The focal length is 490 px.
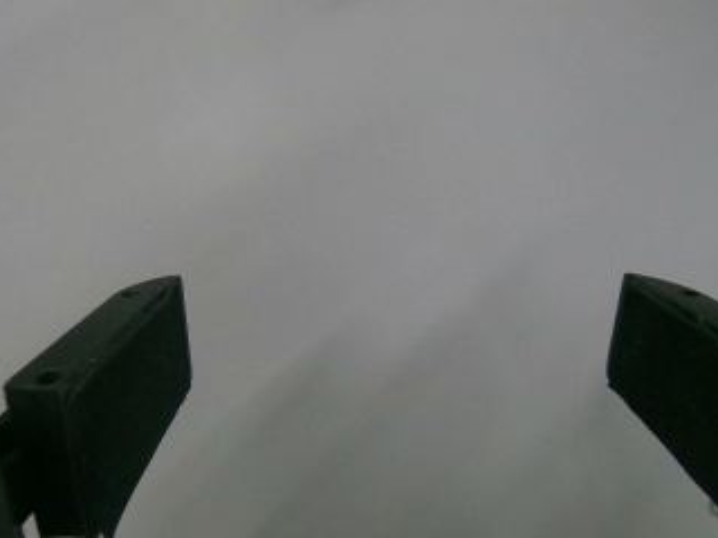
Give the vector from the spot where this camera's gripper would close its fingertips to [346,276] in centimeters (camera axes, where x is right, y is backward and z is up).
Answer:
(-1.0, -3.4, 0.5)

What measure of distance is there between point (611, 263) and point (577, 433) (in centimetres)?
5.1

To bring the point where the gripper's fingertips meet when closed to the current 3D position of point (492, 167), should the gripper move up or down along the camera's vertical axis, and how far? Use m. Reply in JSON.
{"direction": "up", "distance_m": 0.041}

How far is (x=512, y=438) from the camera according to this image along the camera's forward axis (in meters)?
0.123

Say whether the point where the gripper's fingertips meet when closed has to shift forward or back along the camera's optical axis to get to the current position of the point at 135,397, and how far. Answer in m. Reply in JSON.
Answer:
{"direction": "back", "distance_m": 0.038}

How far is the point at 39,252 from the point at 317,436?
0.116 m

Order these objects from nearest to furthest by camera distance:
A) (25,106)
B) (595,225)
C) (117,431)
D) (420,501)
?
(117,431), (420,501), (595,225), (25,106)

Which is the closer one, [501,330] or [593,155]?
[501,330]

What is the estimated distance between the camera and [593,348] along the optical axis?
131 millimetres

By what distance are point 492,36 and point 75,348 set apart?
7.17 inches

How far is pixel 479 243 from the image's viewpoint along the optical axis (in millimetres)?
149

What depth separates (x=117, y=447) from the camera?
0.071 m

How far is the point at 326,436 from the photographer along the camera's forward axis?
127 millimetres

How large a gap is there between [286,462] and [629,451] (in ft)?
0.278

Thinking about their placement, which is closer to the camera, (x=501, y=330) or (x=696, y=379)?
(x=696, y=379)

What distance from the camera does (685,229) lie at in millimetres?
144

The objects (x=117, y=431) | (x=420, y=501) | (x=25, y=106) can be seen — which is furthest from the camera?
(x=25, y=106)

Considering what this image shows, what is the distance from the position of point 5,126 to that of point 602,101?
0.229 metres

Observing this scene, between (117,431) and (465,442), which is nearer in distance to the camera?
(117,431)

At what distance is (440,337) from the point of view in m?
0.137

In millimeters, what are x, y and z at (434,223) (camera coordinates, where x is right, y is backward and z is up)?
(23, -154, 14)

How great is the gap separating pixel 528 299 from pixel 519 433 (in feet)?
0.123

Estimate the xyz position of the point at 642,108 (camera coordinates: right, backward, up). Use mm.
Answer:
(96, -166, 54)

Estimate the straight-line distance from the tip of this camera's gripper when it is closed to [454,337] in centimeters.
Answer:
3.2

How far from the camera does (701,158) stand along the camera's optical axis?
155mm

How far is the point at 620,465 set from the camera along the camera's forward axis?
0.386 ft

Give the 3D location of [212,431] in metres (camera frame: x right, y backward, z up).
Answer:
(-0.040, -0.130, -0.044)
